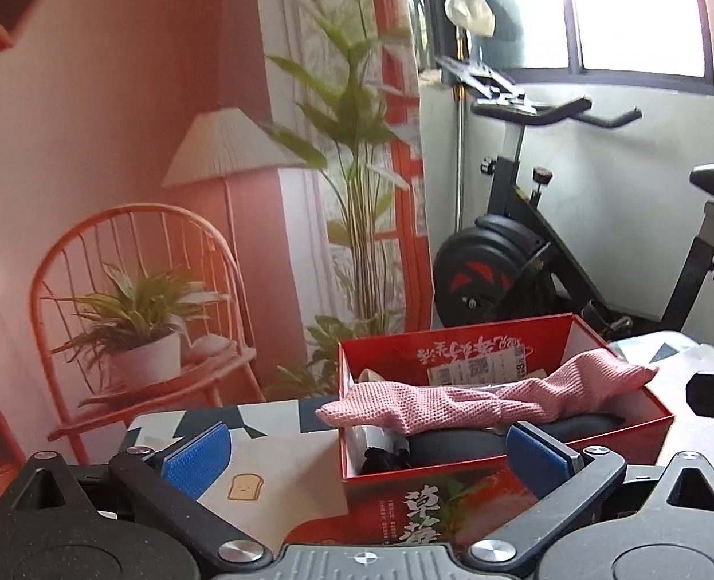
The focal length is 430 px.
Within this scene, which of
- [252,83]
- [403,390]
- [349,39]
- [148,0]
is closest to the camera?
[403,390]

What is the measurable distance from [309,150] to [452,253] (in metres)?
0.698

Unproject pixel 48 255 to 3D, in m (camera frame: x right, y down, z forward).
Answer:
(-0.515, -0.069, 0.579)

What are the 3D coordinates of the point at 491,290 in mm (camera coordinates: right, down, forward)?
(417, -2, 1280)

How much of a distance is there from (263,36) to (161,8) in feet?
0.687

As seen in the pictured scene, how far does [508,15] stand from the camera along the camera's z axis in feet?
4.454

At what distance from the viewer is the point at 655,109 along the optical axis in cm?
92.3

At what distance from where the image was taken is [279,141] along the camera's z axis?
78.9 centimetres

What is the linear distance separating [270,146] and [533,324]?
573 mm

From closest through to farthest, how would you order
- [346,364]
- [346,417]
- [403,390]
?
[346,417], [403,390], [346,364]

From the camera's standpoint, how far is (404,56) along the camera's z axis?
0.906 meters

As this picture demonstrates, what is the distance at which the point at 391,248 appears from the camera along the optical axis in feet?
3.355

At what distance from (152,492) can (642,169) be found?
1356 millimetres

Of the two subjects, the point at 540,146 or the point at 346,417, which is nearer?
the point at 346,417

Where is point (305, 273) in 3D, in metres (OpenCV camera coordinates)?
(-0.110, -0.035, 0.904)

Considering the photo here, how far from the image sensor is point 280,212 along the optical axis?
2.738 ft

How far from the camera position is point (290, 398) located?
95.6 cm

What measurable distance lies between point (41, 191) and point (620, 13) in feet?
5.401

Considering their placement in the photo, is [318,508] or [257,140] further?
[257,140]

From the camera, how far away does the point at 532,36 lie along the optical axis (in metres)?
1.320

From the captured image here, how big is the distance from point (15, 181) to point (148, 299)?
0.333 metres

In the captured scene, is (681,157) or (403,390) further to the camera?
(681,157)

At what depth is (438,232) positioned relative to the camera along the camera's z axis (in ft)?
5.129
